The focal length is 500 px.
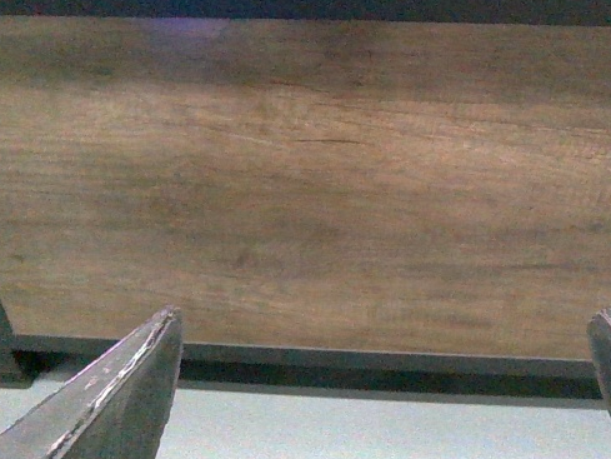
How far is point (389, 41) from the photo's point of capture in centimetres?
41.9

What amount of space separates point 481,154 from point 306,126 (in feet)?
0.555

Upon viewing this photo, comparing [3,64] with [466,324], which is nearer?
[3,64]

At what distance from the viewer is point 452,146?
1.516 ft

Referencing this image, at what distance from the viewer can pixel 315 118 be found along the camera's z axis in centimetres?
46.4

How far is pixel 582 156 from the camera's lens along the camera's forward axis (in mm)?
453

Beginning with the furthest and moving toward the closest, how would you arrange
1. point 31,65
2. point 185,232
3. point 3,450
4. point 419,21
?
point 185,232 > point 31,65 > point 419,21 > point 3,450

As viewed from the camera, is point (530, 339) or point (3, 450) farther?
point (530, 339)

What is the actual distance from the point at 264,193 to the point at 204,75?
12.8cm

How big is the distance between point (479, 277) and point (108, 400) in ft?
1.711

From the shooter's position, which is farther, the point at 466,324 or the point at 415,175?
the point at 466,324

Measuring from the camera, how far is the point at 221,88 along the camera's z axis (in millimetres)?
459

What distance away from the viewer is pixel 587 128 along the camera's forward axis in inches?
17.23

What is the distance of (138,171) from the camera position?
0.515 metres

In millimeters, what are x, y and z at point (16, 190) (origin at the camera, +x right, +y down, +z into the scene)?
(-304, -41, 543)

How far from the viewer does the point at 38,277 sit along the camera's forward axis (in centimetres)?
61.7

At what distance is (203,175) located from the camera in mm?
509

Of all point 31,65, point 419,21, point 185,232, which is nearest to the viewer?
point 419,21

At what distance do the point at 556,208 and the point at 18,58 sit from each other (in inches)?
20.95

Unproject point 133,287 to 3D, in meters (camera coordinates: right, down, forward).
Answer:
(-0.204, 0.068, 0.609)

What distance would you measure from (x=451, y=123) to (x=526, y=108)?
0.068 m

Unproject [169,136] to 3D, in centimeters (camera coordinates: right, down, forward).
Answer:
(-13.2, -9.0, 49.0)

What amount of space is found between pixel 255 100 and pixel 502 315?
372 millimetres
